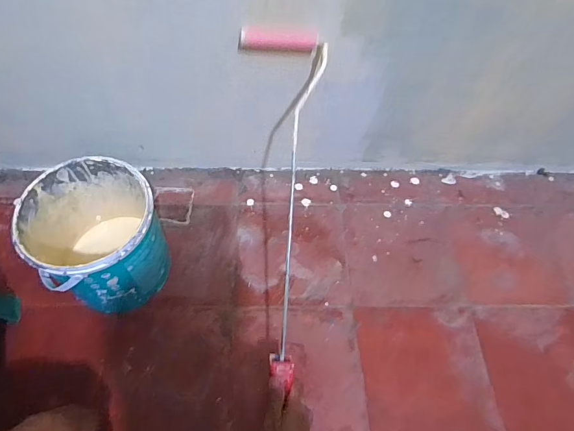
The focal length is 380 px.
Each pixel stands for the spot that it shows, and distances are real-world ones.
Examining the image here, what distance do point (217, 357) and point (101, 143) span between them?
0.457m

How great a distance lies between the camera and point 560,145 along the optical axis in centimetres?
81.4

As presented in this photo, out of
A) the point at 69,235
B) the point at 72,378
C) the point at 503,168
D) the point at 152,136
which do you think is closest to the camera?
the point at 72,378

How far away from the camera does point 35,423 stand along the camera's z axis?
1.223 feet

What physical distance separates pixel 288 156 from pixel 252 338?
0.359m

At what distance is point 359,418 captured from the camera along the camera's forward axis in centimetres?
58.4

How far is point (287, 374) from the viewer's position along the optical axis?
510 mm

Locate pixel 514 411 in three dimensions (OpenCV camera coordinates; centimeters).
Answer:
(34.3, 29.8, 61.3)

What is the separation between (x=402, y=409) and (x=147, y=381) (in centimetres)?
40.2

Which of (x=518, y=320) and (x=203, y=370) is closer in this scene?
(x=203, y=370)

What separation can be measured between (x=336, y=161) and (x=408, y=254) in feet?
0.760

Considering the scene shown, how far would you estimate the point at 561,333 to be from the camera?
67.4cm

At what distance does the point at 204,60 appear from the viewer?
0.585 meters

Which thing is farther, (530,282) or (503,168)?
(503,168)

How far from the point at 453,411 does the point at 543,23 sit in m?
0.579

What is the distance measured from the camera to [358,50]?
57.9cm

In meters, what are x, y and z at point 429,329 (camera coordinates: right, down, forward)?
(0.234, 0.189, 0.656)

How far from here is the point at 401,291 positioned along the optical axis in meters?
0.702

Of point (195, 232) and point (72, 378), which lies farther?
point (195, 232)

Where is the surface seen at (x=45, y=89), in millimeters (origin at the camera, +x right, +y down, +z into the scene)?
(-412, -214, 619)

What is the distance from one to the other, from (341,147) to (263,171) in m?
0.166

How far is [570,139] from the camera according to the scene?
79.8 centimetres

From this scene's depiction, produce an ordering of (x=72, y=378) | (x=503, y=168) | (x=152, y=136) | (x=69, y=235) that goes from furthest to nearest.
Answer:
(x=503, y=168), (x=152, y=136), (x=69, y=235), (x=72, y=378)
